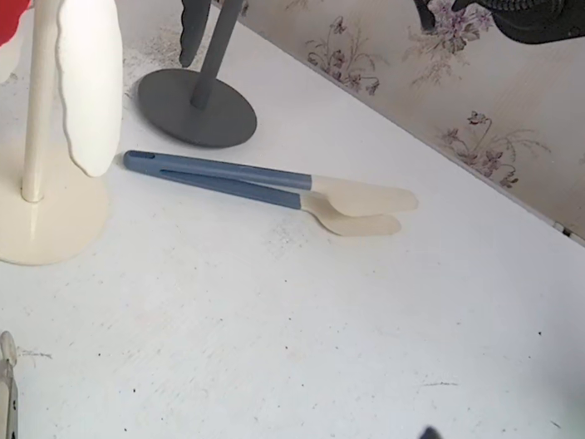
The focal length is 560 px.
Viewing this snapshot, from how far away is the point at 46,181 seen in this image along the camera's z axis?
1.556 ft

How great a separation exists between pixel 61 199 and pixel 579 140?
61.8 cm

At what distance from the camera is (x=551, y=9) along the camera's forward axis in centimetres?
41.1

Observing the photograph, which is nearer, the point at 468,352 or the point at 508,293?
the point at 468,352

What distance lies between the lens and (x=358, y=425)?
0.464 meters

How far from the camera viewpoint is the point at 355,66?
85.6 cm

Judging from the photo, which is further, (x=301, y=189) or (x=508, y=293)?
(x=508, y=293)

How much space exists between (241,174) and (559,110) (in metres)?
0.428

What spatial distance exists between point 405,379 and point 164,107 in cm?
34.2

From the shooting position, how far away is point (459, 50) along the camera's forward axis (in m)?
0.785

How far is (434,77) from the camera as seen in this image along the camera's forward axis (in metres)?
0.816

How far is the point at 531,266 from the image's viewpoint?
0.672 metres

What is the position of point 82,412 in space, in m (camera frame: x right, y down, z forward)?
(-0.145, 0.124, 0.373)

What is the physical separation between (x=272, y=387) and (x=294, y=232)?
160 millimetres

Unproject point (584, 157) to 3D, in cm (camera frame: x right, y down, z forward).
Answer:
(32.8, -7.6, 78.3)

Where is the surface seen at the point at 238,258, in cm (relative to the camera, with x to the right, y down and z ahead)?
(-5.4, 3.1, 51.8)

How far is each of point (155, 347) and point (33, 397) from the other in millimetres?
98

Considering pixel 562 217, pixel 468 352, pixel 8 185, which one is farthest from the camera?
pixel 562 217

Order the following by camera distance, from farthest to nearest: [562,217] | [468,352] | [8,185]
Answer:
[562,217]
[468,352]
[8,185]

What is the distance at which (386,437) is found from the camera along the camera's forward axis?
18.42 inches

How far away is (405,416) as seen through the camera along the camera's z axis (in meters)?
0.487

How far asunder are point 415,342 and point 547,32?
0.255 metres
